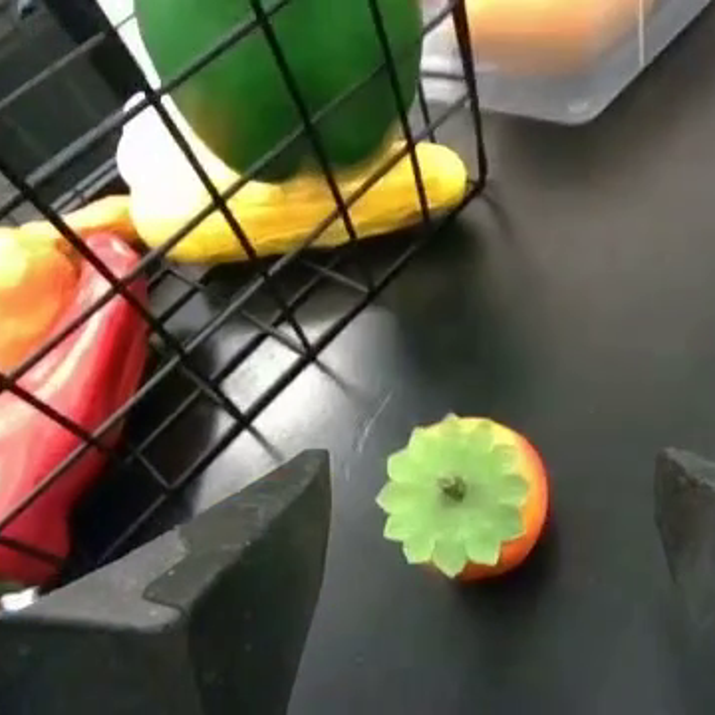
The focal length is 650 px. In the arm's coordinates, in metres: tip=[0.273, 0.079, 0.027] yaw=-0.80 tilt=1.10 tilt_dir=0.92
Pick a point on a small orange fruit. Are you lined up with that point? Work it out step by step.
Small orange fruit: at (463, 495)
Spot straight below the gripper: (516, 519)
Gap right in the picture: about -0.009 m
Gap up in the picture: about 0.005 m
Picture right, in the arm's axes = (cos(yaw), sin(yaw)) = (cos(-0.80), sin(-0.80)) = (0.697, -0.717)
Picture up, in the arm's axes = (-sin(yaw), cos(yaw)) = (0.717, 0.697)
Move = gap right * picture right + gap up * picture up = -0.009 * (0.697, -0.717) + 0.005 * (0.717, 0.697) = (-0.003, 0.010) m
New position = tip + move = (0.273, 0.079) + (-0.003, 0.010) = (0.270, 0.089) m
Distance to move = sqrt((-0.003)^2 + 0.010^2) = 0.010 m
Lined up (within 0.02 m)? 0.010 < 0.02, so yes
